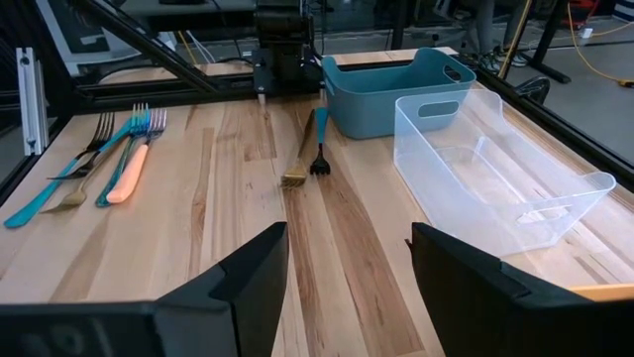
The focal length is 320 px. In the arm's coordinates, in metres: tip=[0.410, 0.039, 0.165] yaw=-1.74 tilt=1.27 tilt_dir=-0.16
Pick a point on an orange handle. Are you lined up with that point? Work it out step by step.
Orange handle: at (120, 193)
Spot straight below the gripper: below the picture
Offset right in the picture ≈ -0.246 m
Offset up in the picture ≈ 0.198 m
Picture right, in the arm's axes = (cos(yaw), sin(yaw)) = (cos(-1.74), sin(-1.74)) = (-0.168, -0.986)
Picture up, in the arm's axes = (-sin(yaw), cos(yaw)) = (0.986, -0.168)
Move = offset right × picture right + offset up × picture up = -0.246 × (-0.168, -0.986) + 0.198 × (0.986, -0.168) = (0.237, 0.209) m
Target = tip + move = (0.410, 0.039) + (0.237, 0.209) = (0.647, 0.248) m
Distance to move = √(0.237² + 0.209²) = 0.316 m
Lined up (within 0.02 m)? 0.316 ≥ 0.02, so no
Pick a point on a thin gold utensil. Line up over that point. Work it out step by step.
Thin gold utensil: at (293, 178)
Spot straight below the gripper: below the picture
Offset right in the picture ≈ -0.051 m
Offset up in the picture ≈ 0.234 m
Picture right, in the arm's axes = (cos(yaw), sin(yaw)) = (cos(-1.74), sin(-1.74)) = (-0.168, -0.986)
Picture up, in the arm's axes = (-sin(yaw), cos(yaw)) = (0.986, -0.168)
Move = offset right × picture right + offset up × picture up = -0.051 × (-0.168, -0.986) + 0.234 × (0.986, -0.168) = (0.239, 0.011) m
Target = tip + move = (0.410, 0.039) + (0.239, 0.011) = (0.649, 0.050) m
Distance to move = √(0.239² + 0.011²) = 0.239 m
Already lined up (within 0.02 m)? 0.239 ≥ 0.02, so no
